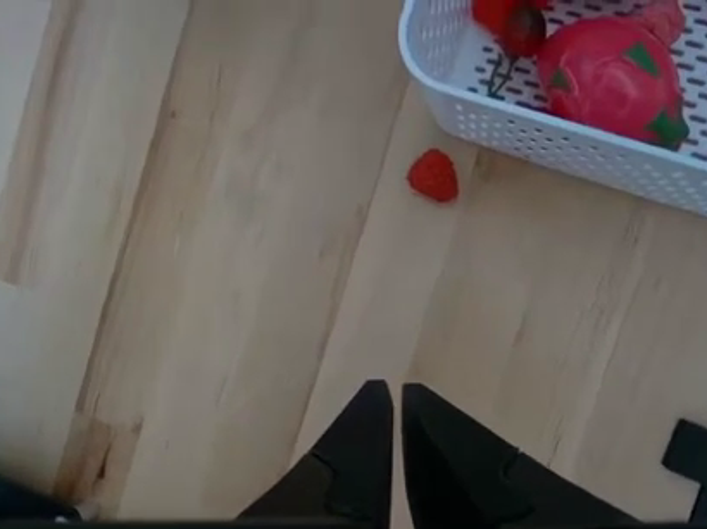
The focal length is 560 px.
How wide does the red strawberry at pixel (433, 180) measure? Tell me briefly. roughly 2.8 centimeters
